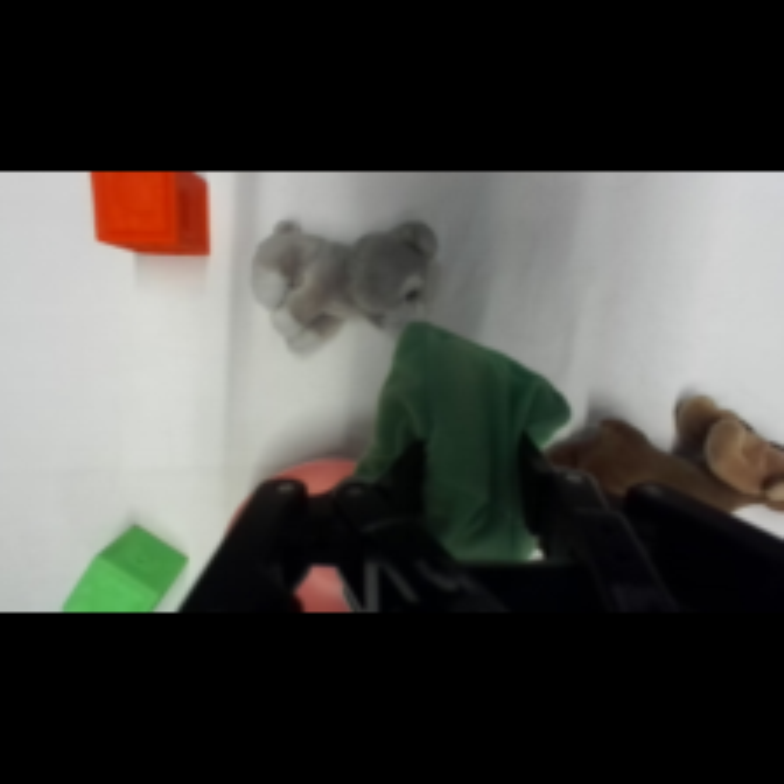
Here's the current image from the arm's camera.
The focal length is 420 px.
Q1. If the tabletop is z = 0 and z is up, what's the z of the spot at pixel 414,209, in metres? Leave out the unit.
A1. 0.000

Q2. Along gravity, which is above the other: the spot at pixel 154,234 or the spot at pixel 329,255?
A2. spot at pixel 154,234

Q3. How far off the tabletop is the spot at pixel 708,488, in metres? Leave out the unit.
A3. 0.050

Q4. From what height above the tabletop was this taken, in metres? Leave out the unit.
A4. 0.343

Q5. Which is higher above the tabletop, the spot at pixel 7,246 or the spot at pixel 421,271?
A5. spot at pixel 421,271

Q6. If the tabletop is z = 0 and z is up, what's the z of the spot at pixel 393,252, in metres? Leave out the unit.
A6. 0.062

